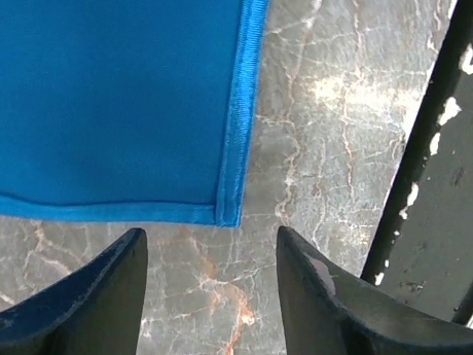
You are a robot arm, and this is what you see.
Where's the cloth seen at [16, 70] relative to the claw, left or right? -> Relative to my fingers, the cloth is on my left.
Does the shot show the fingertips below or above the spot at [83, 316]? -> The fingertips appear above the spot at [83, 316] in the shot.
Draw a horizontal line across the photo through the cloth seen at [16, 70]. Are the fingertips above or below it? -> The fingertips appear below the cloth seen at [16, 70] in the photo.
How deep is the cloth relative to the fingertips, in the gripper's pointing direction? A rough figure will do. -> The along-axis distance from the fingertips to the cloth works out to 0.04 meters.
